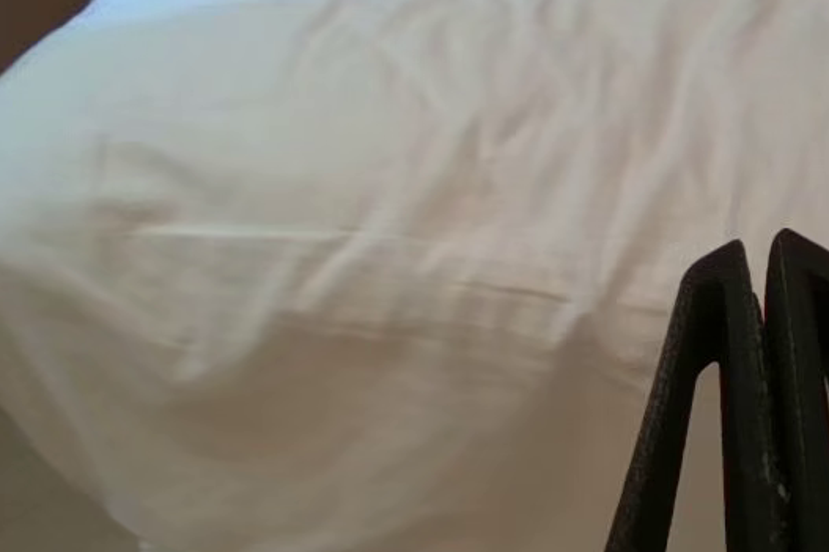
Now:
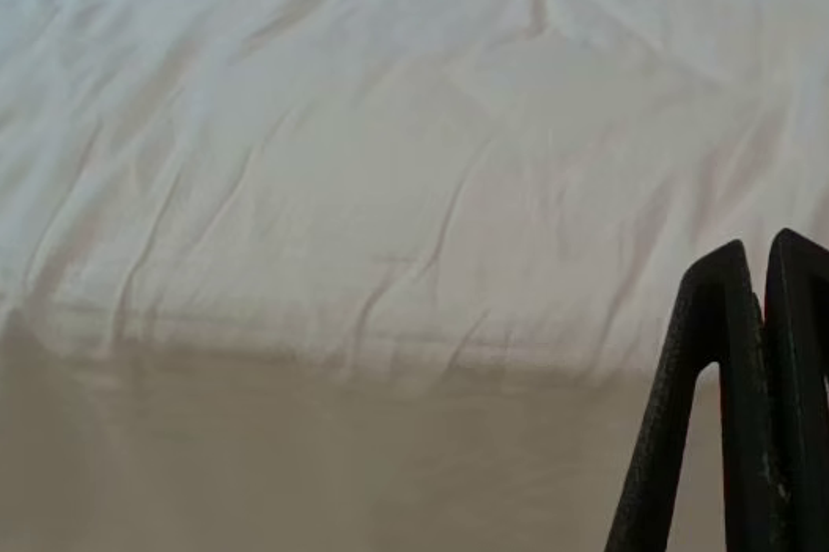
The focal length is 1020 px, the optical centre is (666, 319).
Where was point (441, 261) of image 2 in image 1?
out of view
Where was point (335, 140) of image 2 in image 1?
out of view
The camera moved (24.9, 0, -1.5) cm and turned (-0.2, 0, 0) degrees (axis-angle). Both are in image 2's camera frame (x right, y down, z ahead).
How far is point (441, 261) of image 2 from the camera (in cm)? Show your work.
Match in image 1: out of view, so can't triangulate
Depth by eye ≈ 42.3 cm
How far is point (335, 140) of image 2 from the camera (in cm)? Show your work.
Match in image 1: out of view, so can't triangulate
Depth by eye ≈ 46.3 cm
